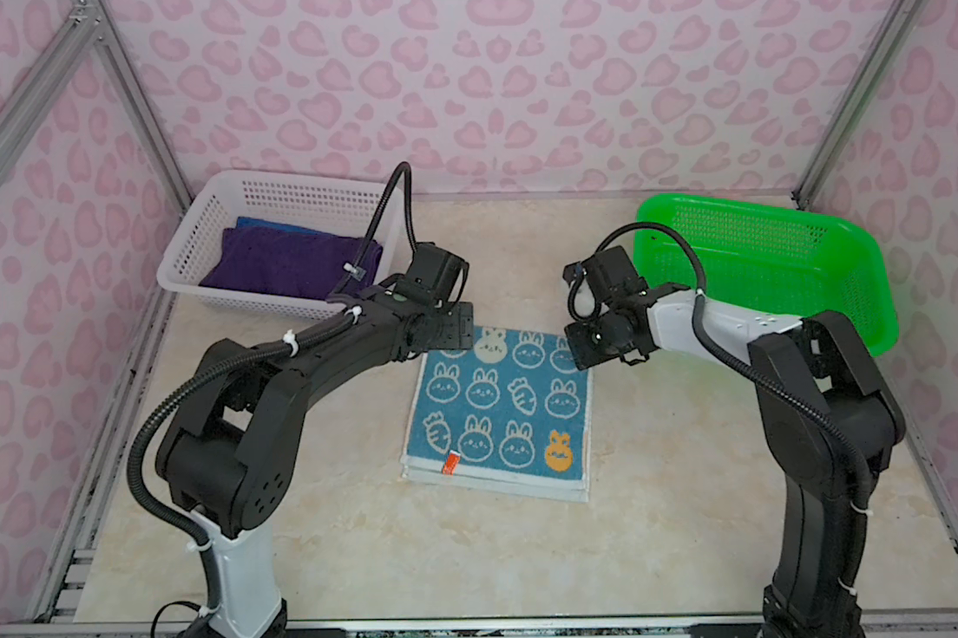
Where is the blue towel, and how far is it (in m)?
(242, 221), 1.168 m
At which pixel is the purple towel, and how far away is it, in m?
(253, 260), 1.084 m
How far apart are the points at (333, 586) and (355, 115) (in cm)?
72.8
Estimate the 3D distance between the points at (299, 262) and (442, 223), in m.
0.273
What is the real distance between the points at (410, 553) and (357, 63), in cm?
73.4
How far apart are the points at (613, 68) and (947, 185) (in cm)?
50.9
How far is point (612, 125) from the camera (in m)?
1.150
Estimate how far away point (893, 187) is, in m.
1.038
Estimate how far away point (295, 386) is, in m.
0.509
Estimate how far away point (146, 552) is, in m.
0.834
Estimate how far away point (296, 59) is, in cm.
104.1
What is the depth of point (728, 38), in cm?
102.3
